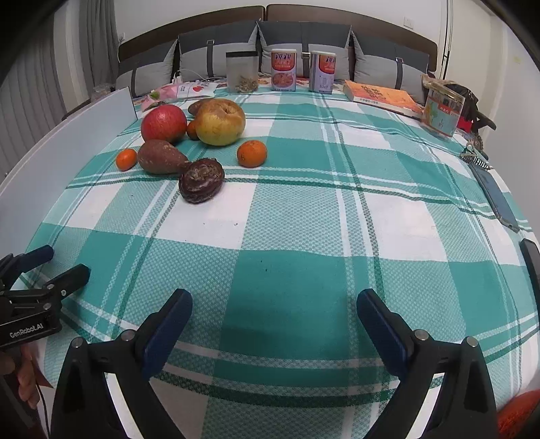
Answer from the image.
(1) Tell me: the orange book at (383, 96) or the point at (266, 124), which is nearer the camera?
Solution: the point at (266, 124)
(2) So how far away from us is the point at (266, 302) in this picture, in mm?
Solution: 120 millimeters
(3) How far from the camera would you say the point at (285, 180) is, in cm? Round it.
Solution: 20 centimeters
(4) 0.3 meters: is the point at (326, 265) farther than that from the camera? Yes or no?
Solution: no
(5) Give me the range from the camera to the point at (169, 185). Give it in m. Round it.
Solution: 0.19 meters
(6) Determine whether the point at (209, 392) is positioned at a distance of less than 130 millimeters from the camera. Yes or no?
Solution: yes
